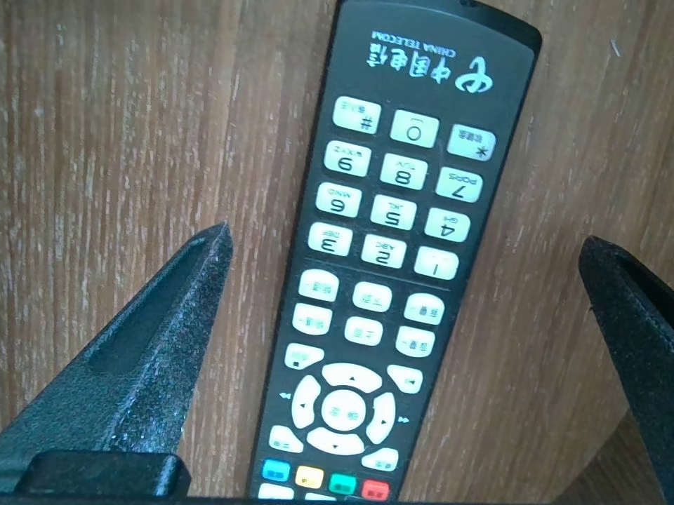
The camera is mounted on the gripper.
depth of the point at (395, 406): 13.2 centimeters
camera range gap the point at (131, 81) over the point at (349, 95): 2.6 centimeters
d(the point at (349, 95), the point at (8, 55)): 10.2 centimeters
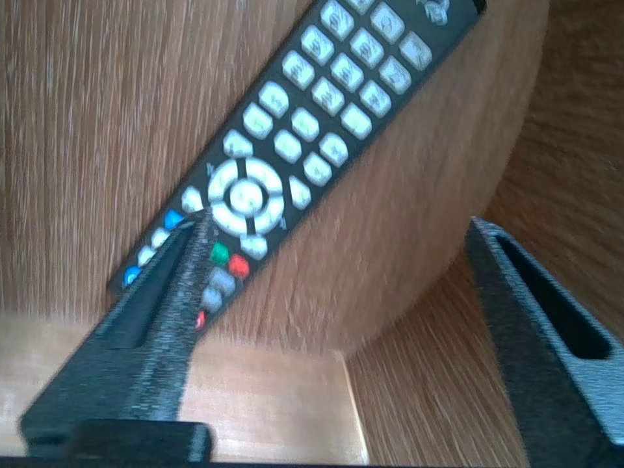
depth of the point at (492, 43): 17.6 centimeters
camera range gap the point at (331, 449) over the point at (539, 336): 10.2 centimeters
d(the point at (539, 336), the point at (428, 269)): 13.3 centimeters
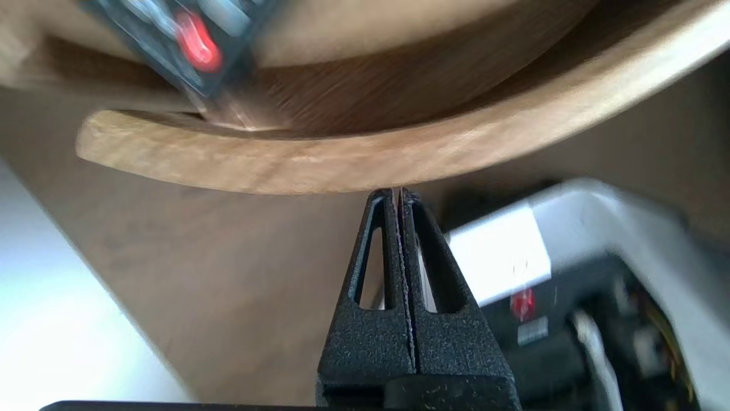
depth of the point at (631, 388): 54.7 centimeters
camera range gap the point at (130, 278) over the point at (632, 166): 11.9 centimeters
d(the point at (73, 302), the point at (130, 278)): 11.2 centimeters
